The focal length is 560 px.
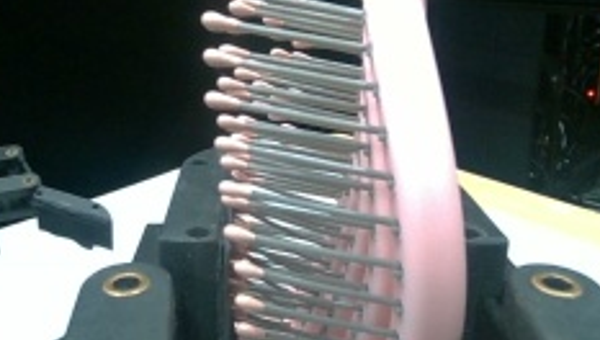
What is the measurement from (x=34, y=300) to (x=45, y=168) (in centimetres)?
84.4

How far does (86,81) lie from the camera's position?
3.830 ft

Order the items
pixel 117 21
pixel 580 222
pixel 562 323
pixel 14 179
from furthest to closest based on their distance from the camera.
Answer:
pixel 117 21
pixel 580 222
pixel 14 179
pixel 562 323

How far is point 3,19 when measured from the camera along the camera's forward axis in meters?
1.026

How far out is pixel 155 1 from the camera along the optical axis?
1216 mm

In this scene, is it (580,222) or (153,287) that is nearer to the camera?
(153,287)

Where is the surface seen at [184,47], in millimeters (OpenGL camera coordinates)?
(-274, 288, -1293)

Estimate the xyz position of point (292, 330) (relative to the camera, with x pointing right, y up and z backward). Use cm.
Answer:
(-0.1, -2.4, -8.5)

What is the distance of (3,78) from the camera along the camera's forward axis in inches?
41.64

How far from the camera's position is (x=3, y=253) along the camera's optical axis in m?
0.457

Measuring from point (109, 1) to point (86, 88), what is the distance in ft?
0.633

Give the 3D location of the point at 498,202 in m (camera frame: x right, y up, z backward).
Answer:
(0.186, -0.030, -0.544)

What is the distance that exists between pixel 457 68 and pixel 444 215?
4.961 feet

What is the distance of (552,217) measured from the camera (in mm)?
509

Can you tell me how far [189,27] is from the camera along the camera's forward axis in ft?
4.222

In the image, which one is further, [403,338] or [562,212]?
[562,212]

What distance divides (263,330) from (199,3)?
129.1 cm

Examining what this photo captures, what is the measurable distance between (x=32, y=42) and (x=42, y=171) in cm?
27.2

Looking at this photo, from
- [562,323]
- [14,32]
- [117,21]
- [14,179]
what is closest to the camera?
[562,323]

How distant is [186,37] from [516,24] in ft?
2.696

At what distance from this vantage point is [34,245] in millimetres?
466

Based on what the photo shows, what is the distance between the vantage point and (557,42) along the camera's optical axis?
5.437ft

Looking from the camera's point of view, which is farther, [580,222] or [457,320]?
[580,222]
